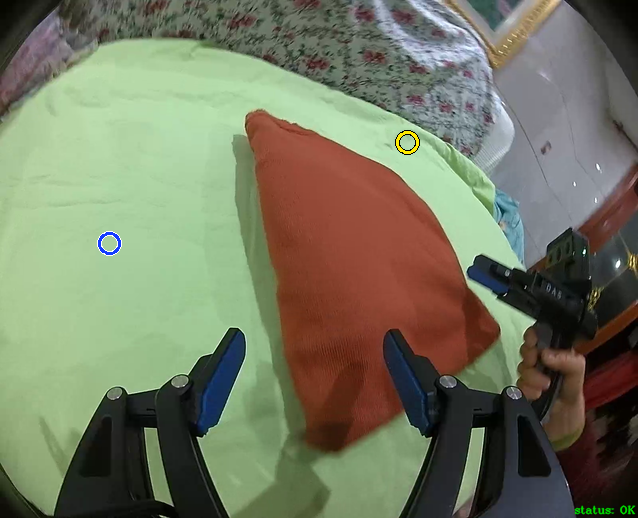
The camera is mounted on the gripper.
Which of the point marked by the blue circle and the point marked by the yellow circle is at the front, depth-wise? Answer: The point marked by the blue circle is nearer the lens.
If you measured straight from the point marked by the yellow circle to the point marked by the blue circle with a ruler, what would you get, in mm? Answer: I get 623 millimeters.
